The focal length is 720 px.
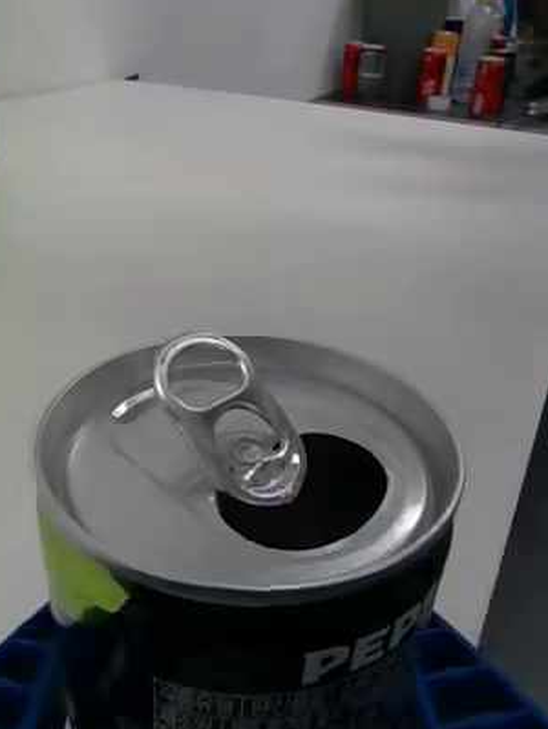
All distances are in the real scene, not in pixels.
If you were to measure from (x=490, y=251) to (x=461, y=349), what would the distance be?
0.458 ft

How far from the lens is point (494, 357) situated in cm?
32.6

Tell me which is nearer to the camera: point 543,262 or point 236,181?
point 543,262

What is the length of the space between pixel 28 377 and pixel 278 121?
0.545m

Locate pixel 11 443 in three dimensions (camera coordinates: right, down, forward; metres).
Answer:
(-0.092, 0.028, 0.247)

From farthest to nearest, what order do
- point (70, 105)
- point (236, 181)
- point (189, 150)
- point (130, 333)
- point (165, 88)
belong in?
point (165, 88), point (70, 105), point (189, 150), point (236, 181), point (130, 333)

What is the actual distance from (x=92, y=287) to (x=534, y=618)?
1126 mm

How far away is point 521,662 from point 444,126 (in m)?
0.851

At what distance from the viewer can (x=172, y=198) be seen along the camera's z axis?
514mm

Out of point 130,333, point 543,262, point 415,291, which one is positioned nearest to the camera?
point 130,333

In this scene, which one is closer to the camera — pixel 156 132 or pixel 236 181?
pixel 236 181

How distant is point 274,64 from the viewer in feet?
4.498

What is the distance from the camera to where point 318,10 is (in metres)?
1.482

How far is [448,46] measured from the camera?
1593 mm

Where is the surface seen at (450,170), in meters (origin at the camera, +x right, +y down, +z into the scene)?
(0.145, -0.160, 0.610)

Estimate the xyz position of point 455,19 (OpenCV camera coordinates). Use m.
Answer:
(0.393, -0.749, 1.609)

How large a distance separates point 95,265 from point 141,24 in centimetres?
70.6

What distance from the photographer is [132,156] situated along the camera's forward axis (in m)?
0.612

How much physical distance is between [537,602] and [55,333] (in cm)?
118.5

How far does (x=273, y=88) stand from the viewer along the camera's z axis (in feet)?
4.572

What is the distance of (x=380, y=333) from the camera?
339 mm

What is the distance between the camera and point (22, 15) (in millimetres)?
784

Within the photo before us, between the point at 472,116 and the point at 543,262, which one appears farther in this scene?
the point at 472,116
